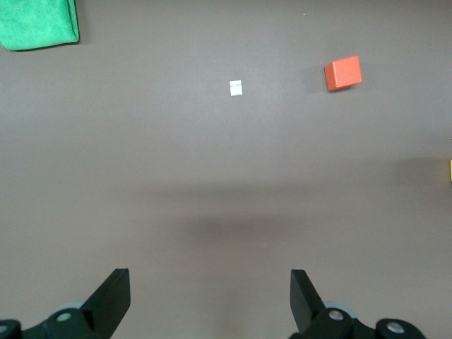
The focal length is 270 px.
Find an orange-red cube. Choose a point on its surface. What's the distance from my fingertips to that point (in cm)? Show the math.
Where the fingertips would meet: at (211, 276), depth: about 16.4 cm
Orange-red cube: at (342, 72), depth: about 51.0 cm
Forward = object depth - fingertip depth = 51.0 - 16.4 = 34.6 cm
Right of the fingertips: about 22.5 cm
Down from the fingertips: about -25.0 cm
Total distance = sqrt(forward^2 + right^2 + down^2) = sqrt(34.6^2 + 22.5^2 + (-25.0)^2) = 48.3 cm
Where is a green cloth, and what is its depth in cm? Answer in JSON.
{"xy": [32, 24], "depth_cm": 54.5}
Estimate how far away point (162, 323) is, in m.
0.67
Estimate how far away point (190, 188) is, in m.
0.60
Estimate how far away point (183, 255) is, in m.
0.63
